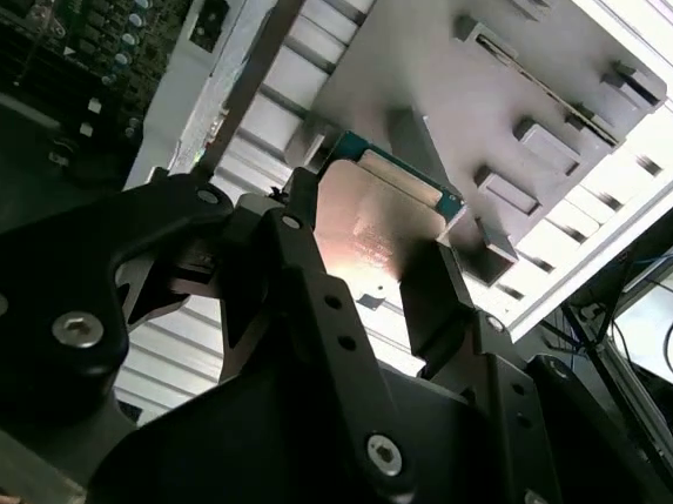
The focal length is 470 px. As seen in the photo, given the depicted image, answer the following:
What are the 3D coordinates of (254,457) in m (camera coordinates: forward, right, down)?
(0.061, -0.011, 0.027)

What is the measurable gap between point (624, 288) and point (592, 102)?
41.25 inches

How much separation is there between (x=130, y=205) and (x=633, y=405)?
1.38 m

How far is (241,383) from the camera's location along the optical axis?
0.07 metres

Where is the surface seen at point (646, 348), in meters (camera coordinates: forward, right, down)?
(1.450, 0.974, 0.303)

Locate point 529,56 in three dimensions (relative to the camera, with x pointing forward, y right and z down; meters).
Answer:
(0.333, 0.137, -0.139)

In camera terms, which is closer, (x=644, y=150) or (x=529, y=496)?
(x=529, y=496)

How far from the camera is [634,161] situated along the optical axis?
382 mm

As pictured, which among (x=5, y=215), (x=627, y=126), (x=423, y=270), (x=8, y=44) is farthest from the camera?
(x=627, y=126)

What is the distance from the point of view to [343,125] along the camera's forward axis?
0.36 meters

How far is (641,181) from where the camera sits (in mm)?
391

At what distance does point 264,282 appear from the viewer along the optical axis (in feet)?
0.34

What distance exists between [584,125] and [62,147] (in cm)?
37.7

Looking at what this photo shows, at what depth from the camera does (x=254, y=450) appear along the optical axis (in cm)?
6.2

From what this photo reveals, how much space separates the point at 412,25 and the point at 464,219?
0.16 m

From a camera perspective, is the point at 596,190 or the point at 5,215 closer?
the point at 5,215

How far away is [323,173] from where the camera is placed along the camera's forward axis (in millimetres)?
139

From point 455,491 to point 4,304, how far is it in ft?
0.23

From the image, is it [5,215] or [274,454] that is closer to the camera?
[274,454]

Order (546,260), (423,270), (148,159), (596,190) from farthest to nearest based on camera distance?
(546,260) > (596,190) > (148,159) > (423,270)

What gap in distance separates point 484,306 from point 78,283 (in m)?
0.44

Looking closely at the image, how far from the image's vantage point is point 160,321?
0.48 meters

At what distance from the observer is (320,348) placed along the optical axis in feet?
0.24
